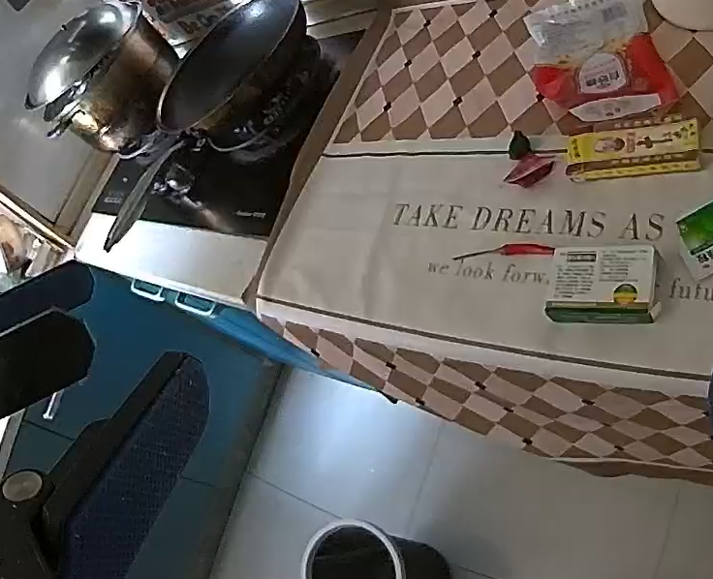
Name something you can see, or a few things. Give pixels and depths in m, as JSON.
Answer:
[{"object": "checked cloth", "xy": [658, 400], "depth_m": 0.484}, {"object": "bin", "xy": [357, 576], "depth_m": 1.235}, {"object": "chili", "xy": [512, 251], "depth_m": 0.584}, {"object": "green box", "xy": [602, 286], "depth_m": 0.491}]

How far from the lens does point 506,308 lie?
564 mm

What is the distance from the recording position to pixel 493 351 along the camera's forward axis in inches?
21.95

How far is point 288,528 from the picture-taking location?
1.578m

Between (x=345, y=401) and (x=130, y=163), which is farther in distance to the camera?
(x=345, y=401)

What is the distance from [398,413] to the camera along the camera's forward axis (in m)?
1.517

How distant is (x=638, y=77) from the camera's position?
0.566m

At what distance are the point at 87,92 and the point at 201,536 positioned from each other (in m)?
1.240

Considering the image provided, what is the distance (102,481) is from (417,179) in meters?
0.650

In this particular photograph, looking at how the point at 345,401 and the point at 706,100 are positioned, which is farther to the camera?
the point at 345,401

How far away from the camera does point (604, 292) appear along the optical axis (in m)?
0.487

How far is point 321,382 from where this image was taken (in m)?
1.713

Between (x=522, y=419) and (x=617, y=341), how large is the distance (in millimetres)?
225

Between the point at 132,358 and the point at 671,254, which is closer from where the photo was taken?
the point at 671,254

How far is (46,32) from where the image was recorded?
1183mm

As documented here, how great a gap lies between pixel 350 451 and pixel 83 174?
37.66 inches

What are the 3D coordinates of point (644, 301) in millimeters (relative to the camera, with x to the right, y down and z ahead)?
(237, 16, 460)

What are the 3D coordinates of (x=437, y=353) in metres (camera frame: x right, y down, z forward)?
(0.080, 0.065, 0.602)
